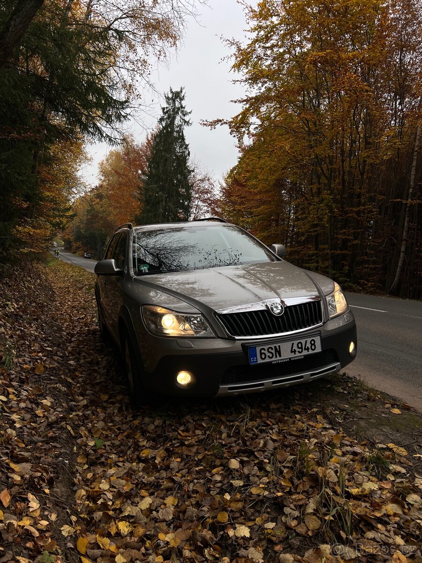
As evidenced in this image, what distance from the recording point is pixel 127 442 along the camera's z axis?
3.16 meters

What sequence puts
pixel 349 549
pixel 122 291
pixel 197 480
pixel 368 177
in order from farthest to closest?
pixel 368 177, pixel 122 291, pixel 197 480, pixel 349 549

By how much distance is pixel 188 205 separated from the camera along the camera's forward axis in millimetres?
34594

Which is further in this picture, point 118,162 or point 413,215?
point 118,162

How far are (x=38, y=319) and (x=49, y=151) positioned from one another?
12.6 ft

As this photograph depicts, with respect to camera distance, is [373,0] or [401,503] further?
[373,0]

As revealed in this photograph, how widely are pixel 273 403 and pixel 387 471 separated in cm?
115

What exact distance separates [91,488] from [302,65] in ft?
54.0

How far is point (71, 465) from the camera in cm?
277

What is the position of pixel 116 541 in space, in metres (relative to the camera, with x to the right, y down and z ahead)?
(-0.55, 1.52, 2.13)

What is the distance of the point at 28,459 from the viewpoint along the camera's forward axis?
262 cm

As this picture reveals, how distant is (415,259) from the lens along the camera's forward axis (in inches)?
562

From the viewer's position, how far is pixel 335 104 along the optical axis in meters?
13.9

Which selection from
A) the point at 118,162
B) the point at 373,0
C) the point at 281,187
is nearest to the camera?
the point at 373,0

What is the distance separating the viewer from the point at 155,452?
116 inches

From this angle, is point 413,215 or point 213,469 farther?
point 413,215

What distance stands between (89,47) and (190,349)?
829 cm

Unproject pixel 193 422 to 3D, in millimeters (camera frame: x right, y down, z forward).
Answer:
(-151, 1243, 3238)

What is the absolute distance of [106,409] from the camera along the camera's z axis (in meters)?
3.79

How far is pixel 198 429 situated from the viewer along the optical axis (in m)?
3.16

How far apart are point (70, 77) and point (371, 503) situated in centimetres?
823

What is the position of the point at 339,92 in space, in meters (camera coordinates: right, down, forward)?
(5.08, -7.45, 14.45)

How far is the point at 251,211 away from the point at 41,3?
59.3ft
